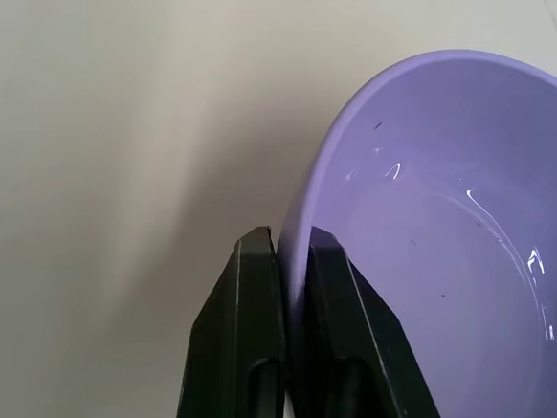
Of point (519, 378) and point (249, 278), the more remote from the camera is point (519, 378).
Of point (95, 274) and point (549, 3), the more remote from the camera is point (549, 3).
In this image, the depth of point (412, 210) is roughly 13.8 cm.
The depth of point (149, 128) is 14.3 cm.
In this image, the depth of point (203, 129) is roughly 14.9 cm.
